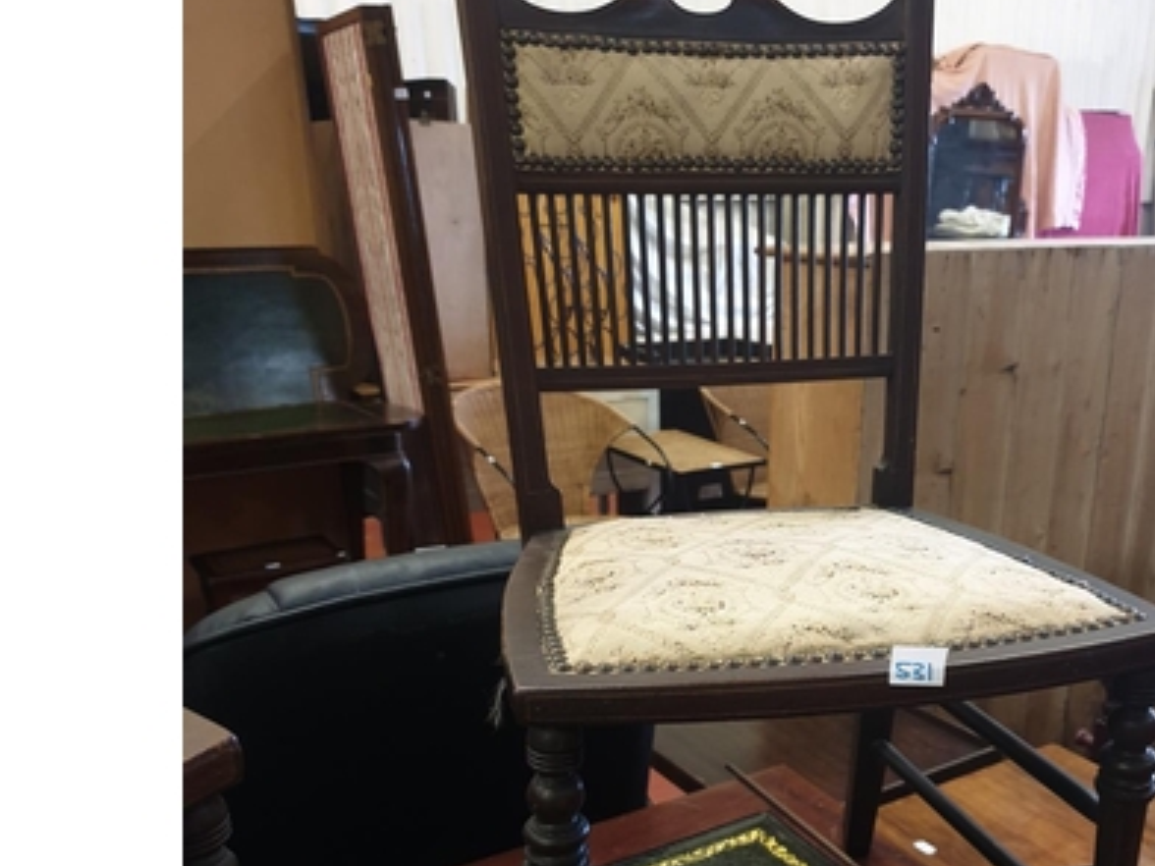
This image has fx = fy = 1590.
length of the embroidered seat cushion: 37.3 centimetres
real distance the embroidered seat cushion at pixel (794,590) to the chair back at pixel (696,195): 35.4 centimetres
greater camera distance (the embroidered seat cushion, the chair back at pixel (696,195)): the chair back
